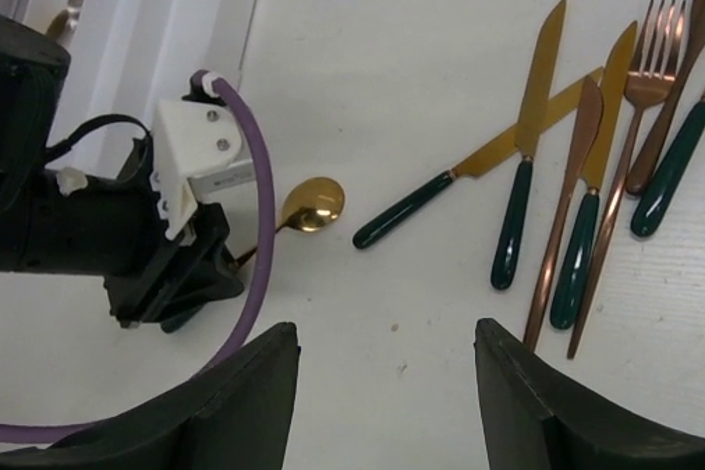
Which one, the dark green handle at (651, 208) or the gold-bladed knife at (500, 148), is not the rightmost of the two?
Answer:
the gold-bladed knife
If this shot were printed on clear film and looked at from the back, would the dark green handle at (651, 208) appear on the right or left of the gold-bladed knife at (500, 148)?
Answer:
left
Cutting away the image from the bottom up, is the green-handled gold knife at (574, 271) gone before the gold-bladed knife at (500, 148)?
Answer:
yes
